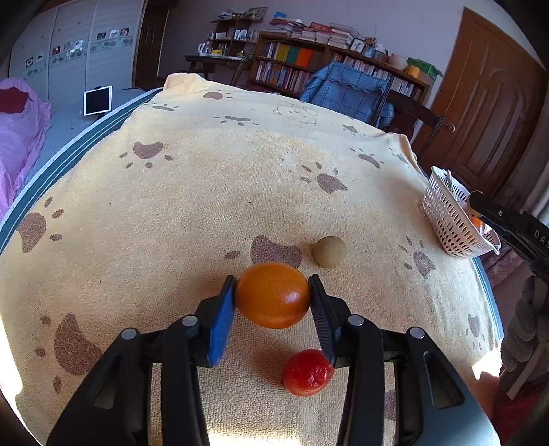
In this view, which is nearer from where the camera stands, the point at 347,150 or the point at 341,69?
the point at 347,150

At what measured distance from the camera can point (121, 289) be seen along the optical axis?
11.1 centimetres

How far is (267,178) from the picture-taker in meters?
0.233

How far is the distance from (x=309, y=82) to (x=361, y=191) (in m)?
1.396

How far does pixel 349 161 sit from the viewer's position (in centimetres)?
31.5

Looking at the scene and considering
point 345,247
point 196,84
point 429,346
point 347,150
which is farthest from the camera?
point 196,84

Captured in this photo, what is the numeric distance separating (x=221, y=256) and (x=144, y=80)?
4827mm

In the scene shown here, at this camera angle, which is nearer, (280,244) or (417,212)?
(280,244)

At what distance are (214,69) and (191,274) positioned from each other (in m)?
3.374

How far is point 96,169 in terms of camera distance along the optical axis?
0.166 m

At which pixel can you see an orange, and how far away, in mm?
[273,295], 99 mm

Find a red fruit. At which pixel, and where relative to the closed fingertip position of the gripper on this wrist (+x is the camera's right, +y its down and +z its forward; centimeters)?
(307,372), offset (1.8, 4.1, -4.2)

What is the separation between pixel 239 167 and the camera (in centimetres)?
23.3

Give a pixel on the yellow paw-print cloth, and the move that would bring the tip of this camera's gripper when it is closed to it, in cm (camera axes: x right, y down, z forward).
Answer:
[206,191], offset (-6.3, -6.8, 6.3)

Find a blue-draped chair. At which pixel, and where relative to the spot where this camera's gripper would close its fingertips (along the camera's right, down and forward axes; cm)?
(350,89), offset (51.4, -94.2, 98.2)

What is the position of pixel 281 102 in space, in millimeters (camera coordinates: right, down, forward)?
(20, -287, 432)

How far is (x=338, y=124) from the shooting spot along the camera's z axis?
453mm

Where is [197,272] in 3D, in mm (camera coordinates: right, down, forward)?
(-52, 32, 139)

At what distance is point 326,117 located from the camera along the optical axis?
449 mm

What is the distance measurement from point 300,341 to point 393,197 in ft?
0.875

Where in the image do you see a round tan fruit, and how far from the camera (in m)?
[330, 251], 0.163 m

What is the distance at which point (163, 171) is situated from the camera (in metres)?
0.197
